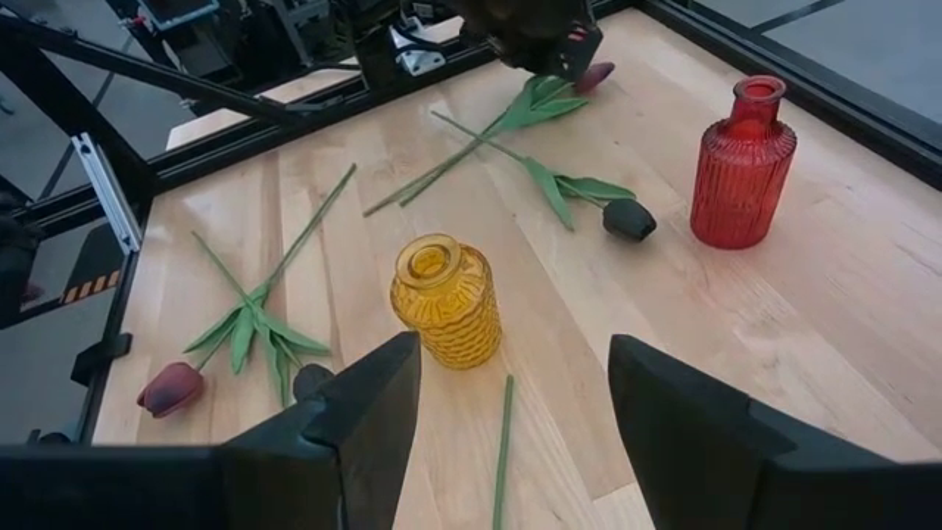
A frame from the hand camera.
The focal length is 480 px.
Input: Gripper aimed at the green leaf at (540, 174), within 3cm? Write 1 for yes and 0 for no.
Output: 0
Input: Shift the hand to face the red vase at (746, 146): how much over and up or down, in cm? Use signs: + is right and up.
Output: [+17.1, +2.0]
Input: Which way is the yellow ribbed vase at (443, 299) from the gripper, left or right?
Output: left
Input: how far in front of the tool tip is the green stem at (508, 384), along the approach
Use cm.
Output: 20.3
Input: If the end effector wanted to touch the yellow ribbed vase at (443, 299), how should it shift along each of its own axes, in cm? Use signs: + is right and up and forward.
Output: [-3.0, -7.1, +18.4]
